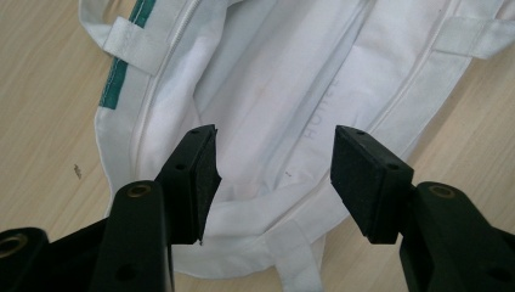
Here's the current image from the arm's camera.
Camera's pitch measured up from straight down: 13°
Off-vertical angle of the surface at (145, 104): 35°
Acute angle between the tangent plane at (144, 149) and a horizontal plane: 22°
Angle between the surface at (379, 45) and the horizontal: 26°
